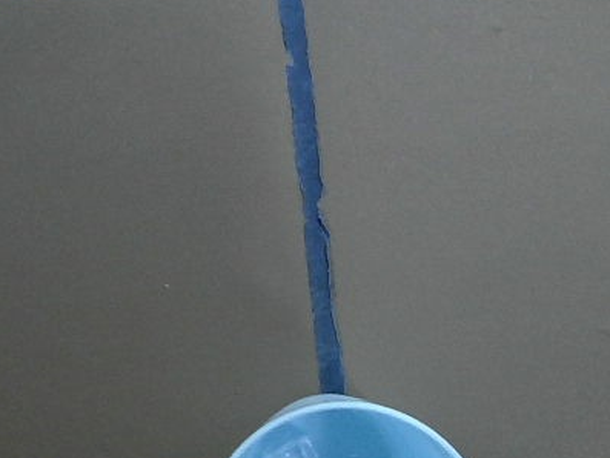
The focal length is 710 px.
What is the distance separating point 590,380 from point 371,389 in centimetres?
8.3

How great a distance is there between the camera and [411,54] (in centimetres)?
27.9

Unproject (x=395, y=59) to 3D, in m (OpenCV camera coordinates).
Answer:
(0.035, -0.066, 0.279)

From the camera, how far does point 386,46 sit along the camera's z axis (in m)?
0.279

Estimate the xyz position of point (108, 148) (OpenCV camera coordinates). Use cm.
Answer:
(-7.6, -3.1, 27.3)

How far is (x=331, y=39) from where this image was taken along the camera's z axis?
0.915 feet

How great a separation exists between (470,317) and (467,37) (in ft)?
0.357

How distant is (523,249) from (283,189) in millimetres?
95

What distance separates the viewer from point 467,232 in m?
0.275

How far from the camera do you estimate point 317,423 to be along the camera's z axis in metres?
0.260

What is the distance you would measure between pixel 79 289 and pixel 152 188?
0.157 feet

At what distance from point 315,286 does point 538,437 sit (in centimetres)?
10.1

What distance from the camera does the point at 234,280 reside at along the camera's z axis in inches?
10.65

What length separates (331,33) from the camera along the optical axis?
27.9cm

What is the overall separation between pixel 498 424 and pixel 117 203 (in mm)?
167

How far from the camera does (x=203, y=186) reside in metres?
0.273

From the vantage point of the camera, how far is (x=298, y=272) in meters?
0.272

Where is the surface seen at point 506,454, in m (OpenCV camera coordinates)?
(0.075, 0.085, 0.269)
